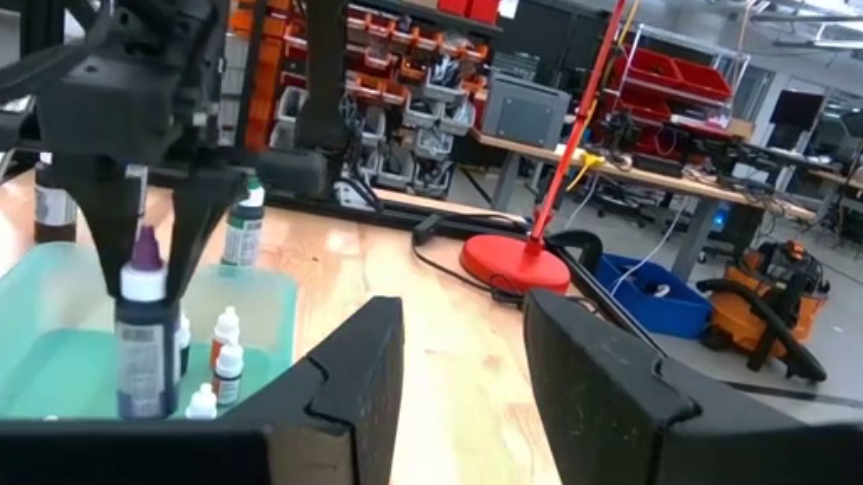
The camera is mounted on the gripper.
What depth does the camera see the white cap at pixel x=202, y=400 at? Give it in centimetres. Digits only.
31.5
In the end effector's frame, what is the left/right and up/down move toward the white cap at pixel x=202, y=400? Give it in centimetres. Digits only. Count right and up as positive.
-13.4, -15.6
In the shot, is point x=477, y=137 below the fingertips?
no
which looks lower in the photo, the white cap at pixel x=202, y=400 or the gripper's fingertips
the white cap at pixel x=202, y=400
